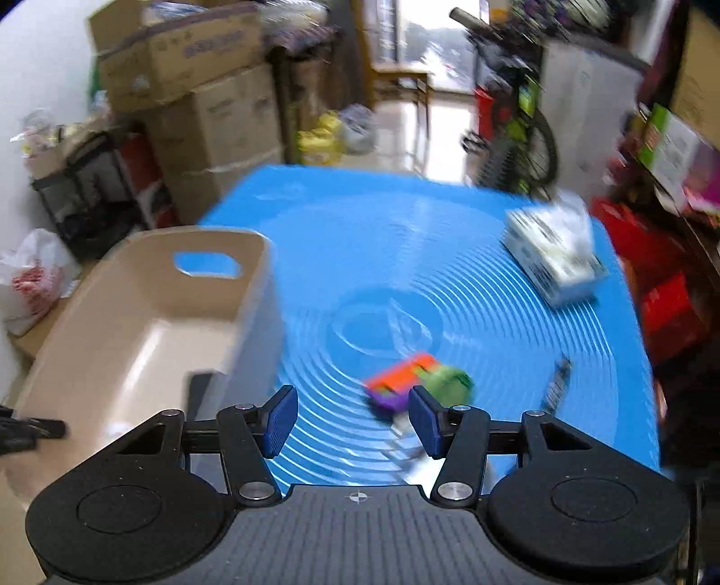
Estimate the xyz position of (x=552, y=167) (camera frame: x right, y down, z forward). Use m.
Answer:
(0.809, -0.630, 1.153)

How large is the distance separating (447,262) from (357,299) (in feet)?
0.43

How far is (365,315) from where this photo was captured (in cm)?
37.7

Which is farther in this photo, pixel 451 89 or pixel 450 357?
pixel 451 89

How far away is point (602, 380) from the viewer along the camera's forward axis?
11.90 inches

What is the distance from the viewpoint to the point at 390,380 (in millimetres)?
301

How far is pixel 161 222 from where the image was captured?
3.417 feet

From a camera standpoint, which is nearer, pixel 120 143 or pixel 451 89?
pixel 120 143

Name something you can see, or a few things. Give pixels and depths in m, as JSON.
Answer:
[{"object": "blue mat", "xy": [450, 252], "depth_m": 0.441}]

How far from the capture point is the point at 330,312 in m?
0.38

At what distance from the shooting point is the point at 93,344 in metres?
0.27

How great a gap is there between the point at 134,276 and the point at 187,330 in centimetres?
9.4

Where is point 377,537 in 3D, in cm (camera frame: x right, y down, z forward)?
(0.3, 3.6, 4.6)

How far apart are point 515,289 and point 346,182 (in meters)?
0.35

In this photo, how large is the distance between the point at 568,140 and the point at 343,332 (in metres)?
1.40

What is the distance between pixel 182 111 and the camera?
712 mm

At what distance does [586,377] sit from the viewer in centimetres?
30.8

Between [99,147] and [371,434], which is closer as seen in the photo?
[371,434]
